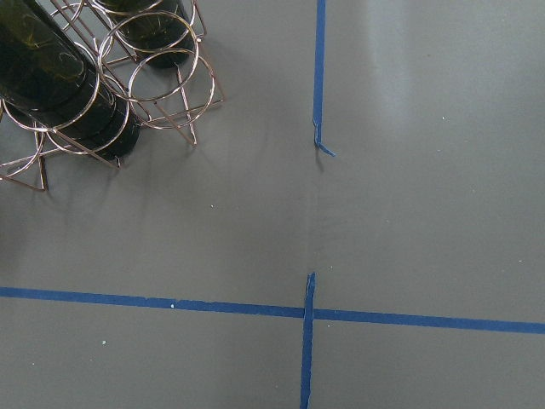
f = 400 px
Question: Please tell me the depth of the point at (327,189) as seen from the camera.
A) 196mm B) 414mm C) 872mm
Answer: B

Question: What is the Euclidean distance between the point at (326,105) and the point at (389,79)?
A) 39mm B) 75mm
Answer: B

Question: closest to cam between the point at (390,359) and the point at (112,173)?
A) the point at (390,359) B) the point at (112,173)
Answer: A

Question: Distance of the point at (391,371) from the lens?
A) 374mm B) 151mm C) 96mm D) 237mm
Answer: A

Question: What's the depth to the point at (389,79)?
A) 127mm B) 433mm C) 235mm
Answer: B

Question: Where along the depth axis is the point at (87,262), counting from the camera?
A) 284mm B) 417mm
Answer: B

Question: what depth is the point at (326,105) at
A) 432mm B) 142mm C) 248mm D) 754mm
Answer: A

